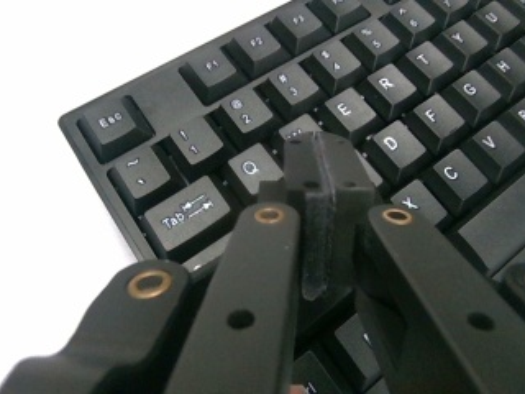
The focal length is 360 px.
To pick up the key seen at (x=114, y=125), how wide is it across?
2 cm

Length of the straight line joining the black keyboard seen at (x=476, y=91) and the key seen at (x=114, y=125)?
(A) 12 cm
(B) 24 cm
A

